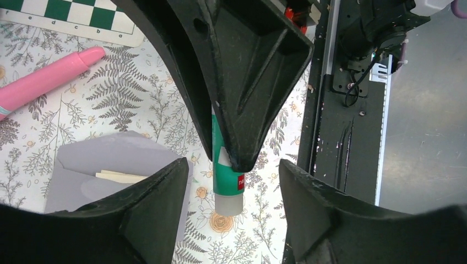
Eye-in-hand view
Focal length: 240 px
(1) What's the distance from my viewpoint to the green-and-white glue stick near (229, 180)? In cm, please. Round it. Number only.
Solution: 14
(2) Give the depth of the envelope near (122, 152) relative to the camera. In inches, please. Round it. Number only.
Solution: 15
